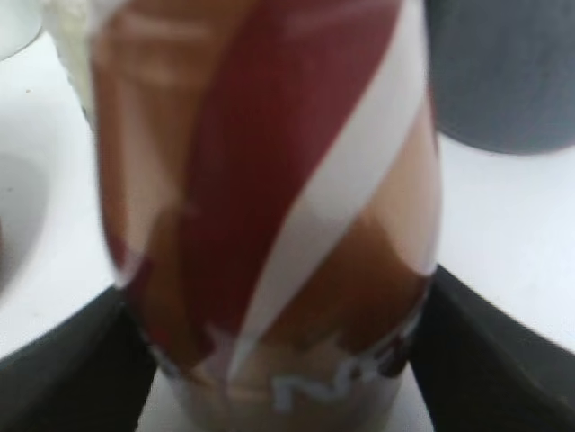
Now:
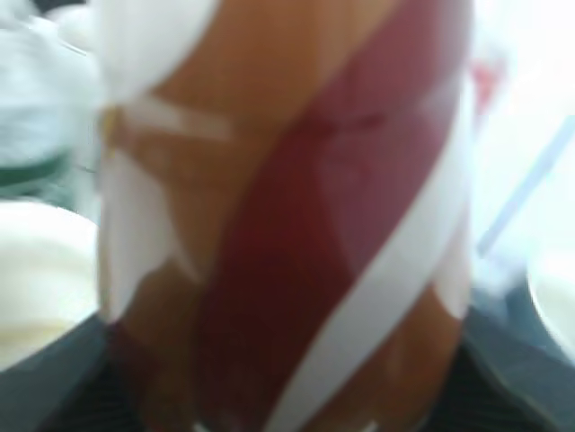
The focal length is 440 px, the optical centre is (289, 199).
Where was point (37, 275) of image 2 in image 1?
out of view
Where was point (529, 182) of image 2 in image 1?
out of view
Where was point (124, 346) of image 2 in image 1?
on the gripper
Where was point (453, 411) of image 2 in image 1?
on the gripper
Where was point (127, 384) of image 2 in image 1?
on the gripper
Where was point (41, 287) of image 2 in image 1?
out of view
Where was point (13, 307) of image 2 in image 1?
out of view
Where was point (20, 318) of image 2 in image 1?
out of view
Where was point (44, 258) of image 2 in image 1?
out of view
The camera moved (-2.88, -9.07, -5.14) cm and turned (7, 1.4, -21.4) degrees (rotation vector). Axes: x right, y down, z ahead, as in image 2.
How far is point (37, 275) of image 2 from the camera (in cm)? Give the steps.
Match in image 1: out of view, so can't triangulate
Depth ≈ 19.5 cm
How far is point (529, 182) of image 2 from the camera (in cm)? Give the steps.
Match in image 1: out of view, so can't triangulate
Depth ≈ 31.9 cm
